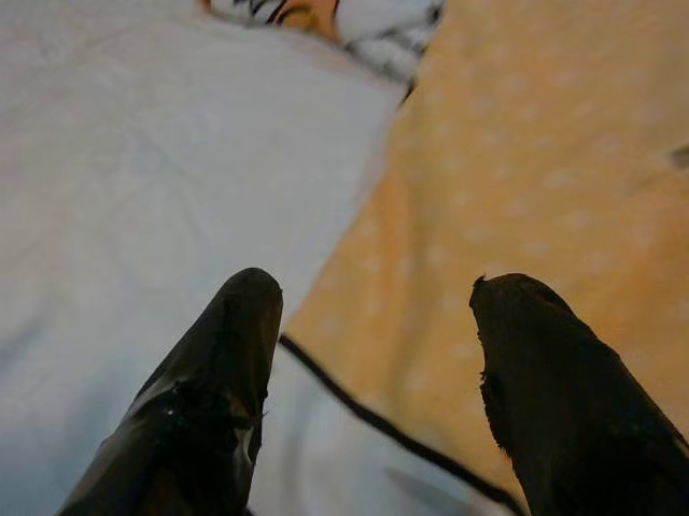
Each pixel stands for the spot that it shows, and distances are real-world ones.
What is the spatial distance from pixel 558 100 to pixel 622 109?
33 mm

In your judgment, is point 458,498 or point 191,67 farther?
point 191,67

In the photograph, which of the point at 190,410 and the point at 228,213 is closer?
the point at 190,410

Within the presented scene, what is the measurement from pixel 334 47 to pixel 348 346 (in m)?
0.311

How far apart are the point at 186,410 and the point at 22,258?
33.4 centimetres

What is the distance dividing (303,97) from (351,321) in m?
0.231

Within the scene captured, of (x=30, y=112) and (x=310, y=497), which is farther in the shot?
(x=30, y=112)

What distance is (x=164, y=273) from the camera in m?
0.282

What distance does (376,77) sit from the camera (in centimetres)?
37.0

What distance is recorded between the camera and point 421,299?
22.8cm

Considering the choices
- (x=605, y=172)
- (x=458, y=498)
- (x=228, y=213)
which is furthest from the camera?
(x=228, y=213)

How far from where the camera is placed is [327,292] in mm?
241

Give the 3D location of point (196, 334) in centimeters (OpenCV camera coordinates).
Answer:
(-2.5, 1.3, 7.4)

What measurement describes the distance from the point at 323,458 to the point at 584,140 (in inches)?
8.33

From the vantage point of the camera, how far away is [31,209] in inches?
13.86

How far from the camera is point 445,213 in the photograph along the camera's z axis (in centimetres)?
24.4

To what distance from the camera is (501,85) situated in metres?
0.262

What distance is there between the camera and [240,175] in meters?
0.328

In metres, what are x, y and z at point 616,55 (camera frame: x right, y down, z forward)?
(0.154, -0.115, 0.247)

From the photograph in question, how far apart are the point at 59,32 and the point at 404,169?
23.48 inches

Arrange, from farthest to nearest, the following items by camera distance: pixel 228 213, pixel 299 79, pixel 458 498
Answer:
pixel 299 79 → pixel 228 213 → pixel 458 498

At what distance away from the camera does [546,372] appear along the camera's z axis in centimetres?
7.0

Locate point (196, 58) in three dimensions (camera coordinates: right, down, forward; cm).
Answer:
(-15.9, -21.2, 46.5)
